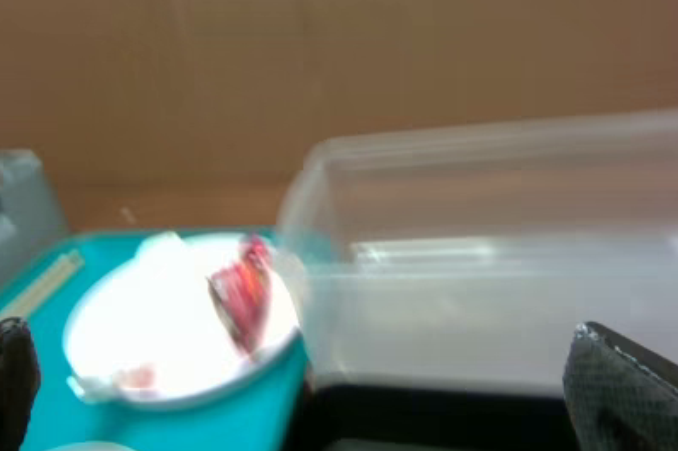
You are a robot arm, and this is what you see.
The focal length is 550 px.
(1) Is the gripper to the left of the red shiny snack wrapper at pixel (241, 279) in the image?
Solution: No
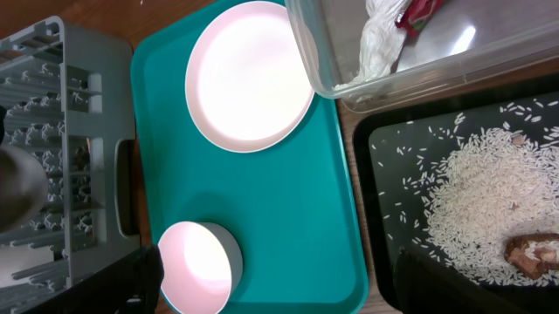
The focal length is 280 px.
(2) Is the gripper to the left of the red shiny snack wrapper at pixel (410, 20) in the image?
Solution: Yes
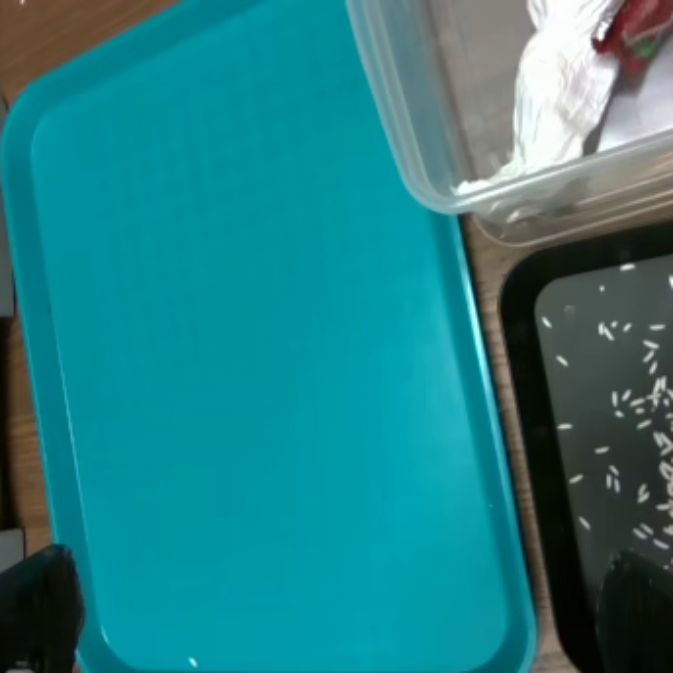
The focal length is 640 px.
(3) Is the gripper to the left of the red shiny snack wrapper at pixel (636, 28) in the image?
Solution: Yes
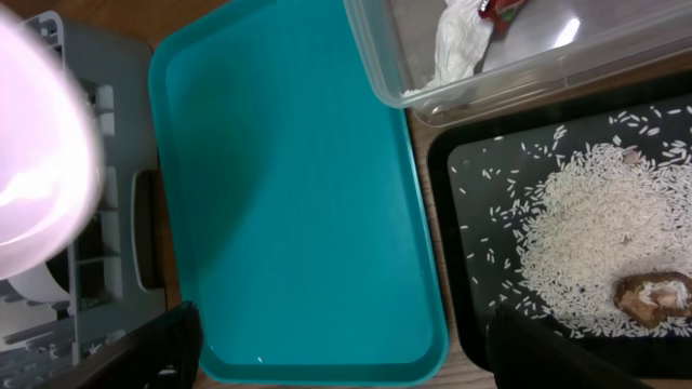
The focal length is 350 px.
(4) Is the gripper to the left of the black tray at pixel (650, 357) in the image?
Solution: Yes
